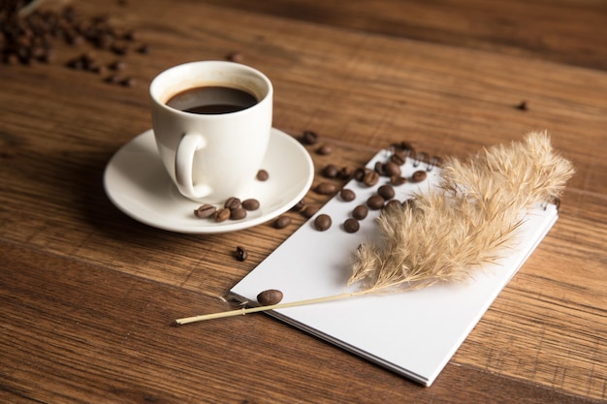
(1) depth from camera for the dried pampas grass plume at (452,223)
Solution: 59.3 centimetres or so.
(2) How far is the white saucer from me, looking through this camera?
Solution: Estimated at 64.4 centimetres.
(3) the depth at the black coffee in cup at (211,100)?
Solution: Approximately 66.8 centimetres.
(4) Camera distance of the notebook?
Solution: It's roughly 58.2 centimetres from the lens.
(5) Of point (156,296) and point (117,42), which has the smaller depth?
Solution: Should be point (156,296).
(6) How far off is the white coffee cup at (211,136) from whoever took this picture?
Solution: It's about 62.2 centimetres away.
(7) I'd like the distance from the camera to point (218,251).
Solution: Around 63.8 centimetres.
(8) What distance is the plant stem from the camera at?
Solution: Roughly 58.6 centimetres.
